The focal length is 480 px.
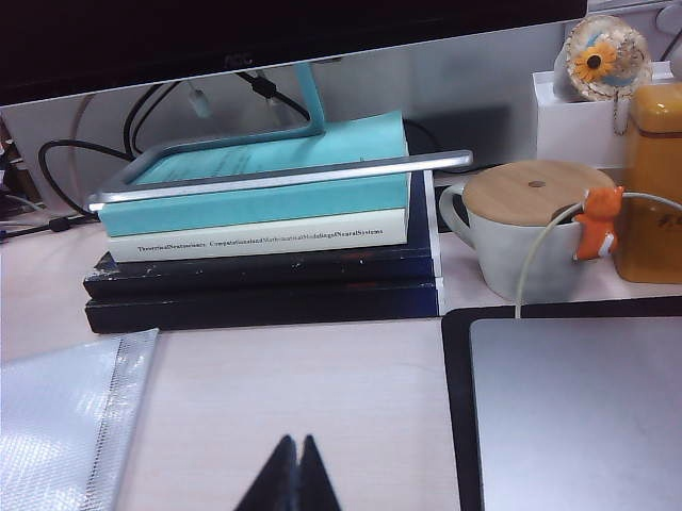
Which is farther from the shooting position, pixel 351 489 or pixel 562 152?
pixel 562 152

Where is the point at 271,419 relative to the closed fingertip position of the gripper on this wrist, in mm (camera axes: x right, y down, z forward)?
(-39, 67, 208)

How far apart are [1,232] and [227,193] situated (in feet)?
1.395

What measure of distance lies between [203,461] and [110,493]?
0.052 metres

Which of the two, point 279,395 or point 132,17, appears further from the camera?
point 132,17

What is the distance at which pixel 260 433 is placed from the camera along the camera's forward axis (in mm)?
296

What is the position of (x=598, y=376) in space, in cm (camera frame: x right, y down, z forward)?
(13.7, 6.7, 26.6)

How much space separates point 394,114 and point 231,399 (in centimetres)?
33.8

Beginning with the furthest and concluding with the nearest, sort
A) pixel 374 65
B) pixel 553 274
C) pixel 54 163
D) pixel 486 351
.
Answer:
pixel 54 163 → pixel 374 65 → pixel 553 274 → pixel 486 351

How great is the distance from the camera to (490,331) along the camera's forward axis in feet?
1.011

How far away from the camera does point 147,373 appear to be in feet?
1.179

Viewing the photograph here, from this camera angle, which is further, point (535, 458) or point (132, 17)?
point (132, 17)

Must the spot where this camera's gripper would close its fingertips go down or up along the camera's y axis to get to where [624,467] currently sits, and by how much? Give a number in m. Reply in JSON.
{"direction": "down", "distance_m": 0.059}

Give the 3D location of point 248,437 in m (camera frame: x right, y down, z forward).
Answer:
(-0.060, 0.111, 0.295)

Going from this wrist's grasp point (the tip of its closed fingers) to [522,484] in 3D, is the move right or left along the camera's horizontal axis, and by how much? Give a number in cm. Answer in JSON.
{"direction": "right", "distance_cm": 8.8}

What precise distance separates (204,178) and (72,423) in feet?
0.673

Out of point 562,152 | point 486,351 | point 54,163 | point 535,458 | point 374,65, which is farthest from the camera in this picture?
point 54,163

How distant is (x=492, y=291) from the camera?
389mm

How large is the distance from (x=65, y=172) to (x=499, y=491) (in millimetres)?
650

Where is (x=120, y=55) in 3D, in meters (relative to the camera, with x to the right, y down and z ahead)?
(-0.180, -0.158, 0.388)

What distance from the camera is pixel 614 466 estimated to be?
220 mm

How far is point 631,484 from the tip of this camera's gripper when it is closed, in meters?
0.187

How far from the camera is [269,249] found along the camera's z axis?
0.393 m

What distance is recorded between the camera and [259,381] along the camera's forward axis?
0.335 meters

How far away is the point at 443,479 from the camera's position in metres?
0.253

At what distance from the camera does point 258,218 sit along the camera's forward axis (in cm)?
39.1

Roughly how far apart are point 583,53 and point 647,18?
7.32 inches
